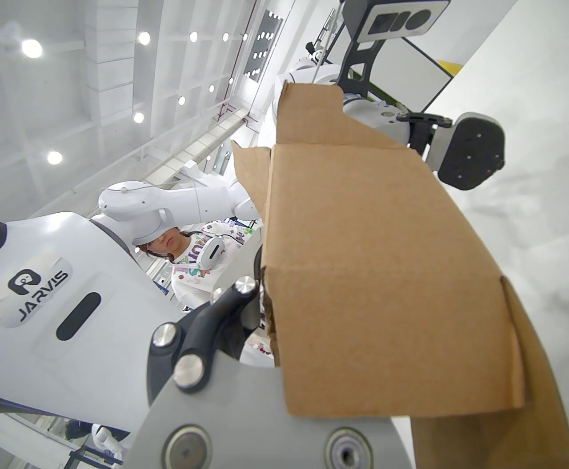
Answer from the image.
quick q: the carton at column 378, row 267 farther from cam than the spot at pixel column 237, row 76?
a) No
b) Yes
a)
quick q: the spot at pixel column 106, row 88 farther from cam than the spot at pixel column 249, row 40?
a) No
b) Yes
a)
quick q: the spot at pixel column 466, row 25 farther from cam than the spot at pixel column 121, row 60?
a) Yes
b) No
b)
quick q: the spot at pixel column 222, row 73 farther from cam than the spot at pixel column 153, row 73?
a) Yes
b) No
a)
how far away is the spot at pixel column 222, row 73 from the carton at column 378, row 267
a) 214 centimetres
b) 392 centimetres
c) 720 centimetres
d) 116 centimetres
c)
